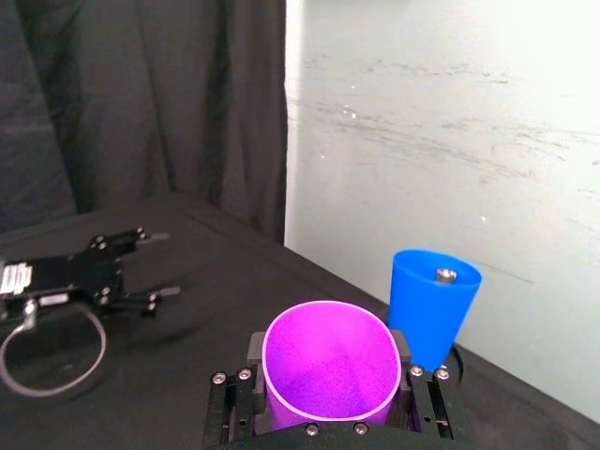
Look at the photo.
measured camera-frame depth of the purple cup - 16.7 cm.
